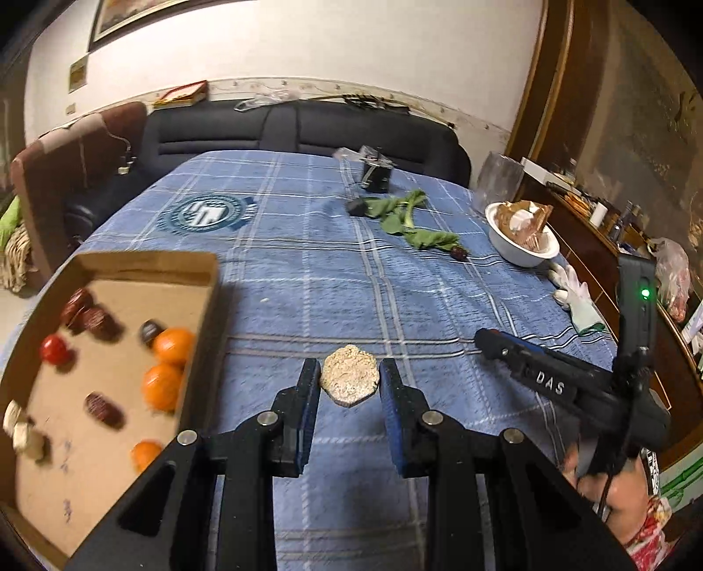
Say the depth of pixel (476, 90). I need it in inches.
43.1 in
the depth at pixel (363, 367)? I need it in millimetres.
122 mm
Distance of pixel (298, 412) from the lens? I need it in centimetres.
8.4 cm
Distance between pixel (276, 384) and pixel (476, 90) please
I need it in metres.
1.737 m
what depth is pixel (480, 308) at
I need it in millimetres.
299 mm
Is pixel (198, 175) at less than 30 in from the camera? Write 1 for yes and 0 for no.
1
